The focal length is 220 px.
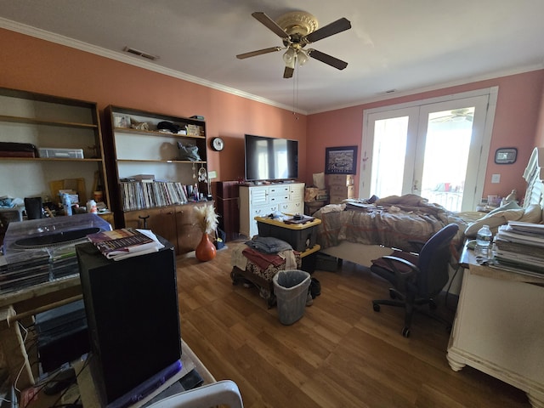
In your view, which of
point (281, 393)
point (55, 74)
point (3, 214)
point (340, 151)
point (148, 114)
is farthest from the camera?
point (340, 151)

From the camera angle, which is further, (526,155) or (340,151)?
(340,151)

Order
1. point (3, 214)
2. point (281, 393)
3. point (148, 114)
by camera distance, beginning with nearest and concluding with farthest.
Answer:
point (281, 393) → point (3, 214) → point (148, 114)

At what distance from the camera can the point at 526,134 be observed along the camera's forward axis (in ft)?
9.77

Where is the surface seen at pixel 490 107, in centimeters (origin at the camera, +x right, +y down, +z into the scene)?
(314, -139, 320)

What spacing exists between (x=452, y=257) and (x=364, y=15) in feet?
7.57

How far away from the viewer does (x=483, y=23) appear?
6.68 ft

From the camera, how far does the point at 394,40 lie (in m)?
2.34

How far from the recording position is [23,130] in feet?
7.16

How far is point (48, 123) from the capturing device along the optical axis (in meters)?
2.28

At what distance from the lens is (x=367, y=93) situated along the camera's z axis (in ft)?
13.1

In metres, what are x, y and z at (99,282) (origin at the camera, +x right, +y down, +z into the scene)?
(-0.45, 0.21, 0.58)

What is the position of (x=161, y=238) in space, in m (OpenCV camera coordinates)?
(-0.40, 0.12, 0.80)

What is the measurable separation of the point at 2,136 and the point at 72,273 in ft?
7.65

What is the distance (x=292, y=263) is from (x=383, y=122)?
11.6 ft

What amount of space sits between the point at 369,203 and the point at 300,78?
212cm

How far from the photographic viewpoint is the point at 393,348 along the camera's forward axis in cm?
162

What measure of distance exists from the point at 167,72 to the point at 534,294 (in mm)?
4107

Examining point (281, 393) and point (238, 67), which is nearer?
point (281, 393)

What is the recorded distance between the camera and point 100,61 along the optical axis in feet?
8.33

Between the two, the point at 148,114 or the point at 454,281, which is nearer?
the point at 454,281

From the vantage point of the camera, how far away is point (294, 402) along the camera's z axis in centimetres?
126

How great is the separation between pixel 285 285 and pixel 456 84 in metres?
3.99
